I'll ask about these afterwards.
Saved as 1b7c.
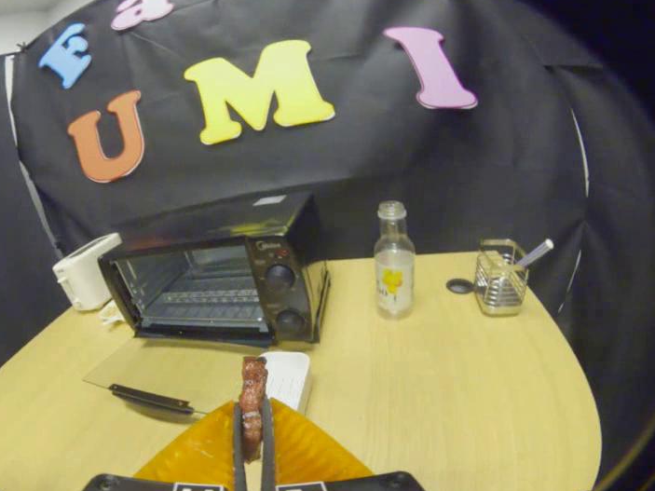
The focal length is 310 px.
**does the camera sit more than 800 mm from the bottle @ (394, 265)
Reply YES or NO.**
NO

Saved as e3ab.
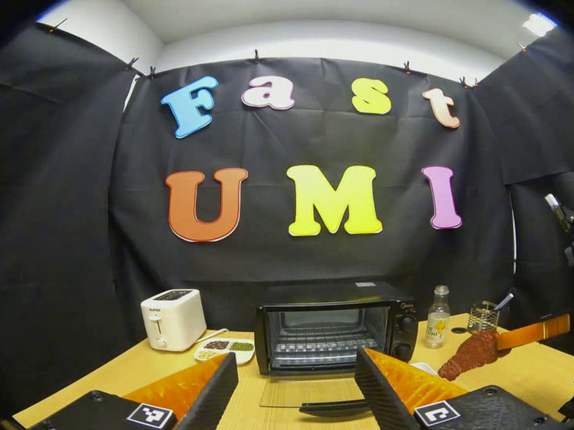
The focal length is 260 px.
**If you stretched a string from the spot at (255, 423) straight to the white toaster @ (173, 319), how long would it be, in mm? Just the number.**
366

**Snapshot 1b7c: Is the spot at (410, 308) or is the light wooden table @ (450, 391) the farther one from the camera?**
spot at (410, 308)

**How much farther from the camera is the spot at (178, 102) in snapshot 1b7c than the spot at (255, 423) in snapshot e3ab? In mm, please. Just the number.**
408

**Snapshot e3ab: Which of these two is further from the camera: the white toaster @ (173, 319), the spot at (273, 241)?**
spot at (273, 241)

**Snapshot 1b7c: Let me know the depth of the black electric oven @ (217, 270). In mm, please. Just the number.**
637

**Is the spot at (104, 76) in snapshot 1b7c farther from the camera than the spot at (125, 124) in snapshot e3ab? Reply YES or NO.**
NO

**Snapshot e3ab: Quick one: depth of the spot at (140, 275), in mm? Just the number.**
810

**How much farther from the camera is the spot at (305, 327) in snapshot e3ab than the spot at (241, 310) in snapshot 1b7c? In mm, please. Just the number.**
162

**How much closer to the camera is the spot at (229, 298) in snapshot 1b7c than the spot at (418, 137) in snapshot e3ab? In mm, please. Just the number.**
366

